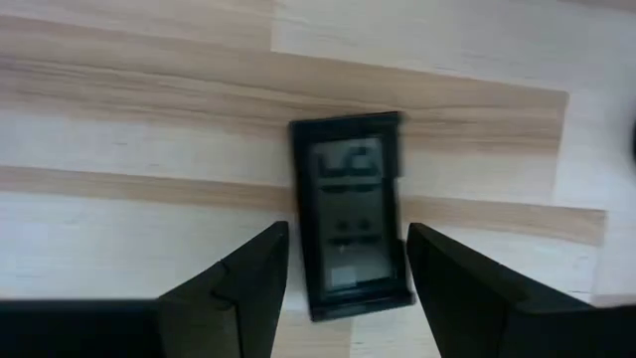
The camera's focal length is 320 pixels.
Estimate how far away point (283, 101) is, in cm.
10.5
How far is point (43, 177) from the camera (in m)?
0.097
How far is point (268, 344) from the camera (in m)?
0.082
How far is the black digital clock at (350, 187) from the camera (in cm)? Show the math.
Actual size ≈ 6.8 cm
Edges: (344, 116), (362, 312)
Size in the image = sqrt((362 - 344)^2 + (312 - 116)^2) = 197 px
Distance from the camera = focal length * actual size / size in the image = 320 * 6.8 / 197 = 11.0 cm
